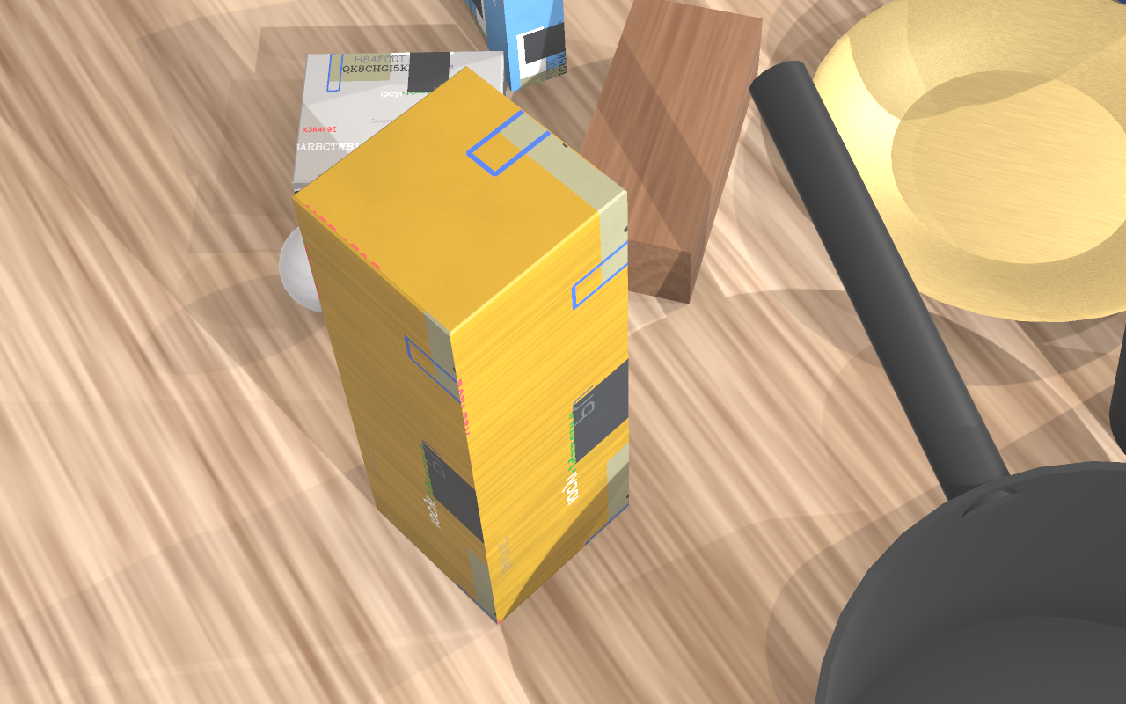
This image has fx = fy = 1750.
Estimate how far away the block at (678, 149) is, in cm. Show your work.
Physical size ≈ 6.2 cm
Edges: (590, 123), (730, 165)
Size in the image = √((730 − 590)² + (165 − 123)²) = 146 px
Depth = focal length × physical size / size in the image = 1750 × 6.2 / 146 = 74.3 cm
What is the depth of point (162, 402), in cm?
72.6
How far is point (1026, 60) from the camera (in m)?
0.799
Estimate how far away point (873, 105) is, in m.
0.785
